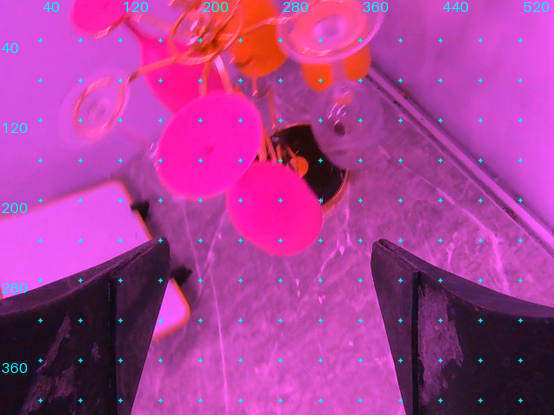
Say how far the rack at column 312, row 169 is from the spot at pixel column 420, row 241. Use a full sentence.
From the rack at column 312, row 169 to the spot at pixel column 420, row 241 it is 18.3 cm.
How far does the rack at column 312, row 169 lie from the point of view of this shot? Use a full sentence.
The camera depth at the rack at column 312, row 169 is 51.1 cm.
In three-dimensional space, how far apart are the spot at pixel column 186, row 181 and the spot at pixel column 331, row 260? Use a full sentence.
The direct distance between the spot at pixel column 186, row 181 and the spot at pixel column 331, row 260 works out to 31.0 cm.
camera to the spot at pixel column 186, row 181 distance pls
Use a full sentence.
The camera sees the spot at pixel column 186, row 181 at a depth of 21.2 cm.
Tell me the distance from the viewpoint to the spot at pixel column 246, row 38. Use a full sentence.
The distance between the camera and the spot at pixel column 246, row 38 comes out to 38.2 cm.
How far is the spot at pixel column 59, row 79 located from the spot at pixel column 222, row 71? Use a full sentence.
The actual distance between the spot at pixel column 59, row 79 and the spot at pixel column 222, row 71 is close to 32.8 cm.
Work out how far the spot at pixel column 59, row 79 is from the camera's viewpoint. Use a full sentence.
In this image, the depth of the spot at pixel column 59, row 79 is roughly 47.9 cm.
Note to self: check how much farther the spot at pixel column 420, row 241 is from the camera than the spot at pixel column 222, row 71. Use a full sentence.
The spot at pixel column 420, row 241 sits deeper in the scene than the spot at pixel column 222, row 71, by 15.5 cm.
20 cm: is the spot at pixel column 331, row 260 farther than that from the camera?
Yes
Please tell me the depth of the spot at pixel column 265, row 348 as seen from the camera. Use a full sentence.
From the look of it, the spot at pixel column 265, row 348 is 46.7 cm from the camera.
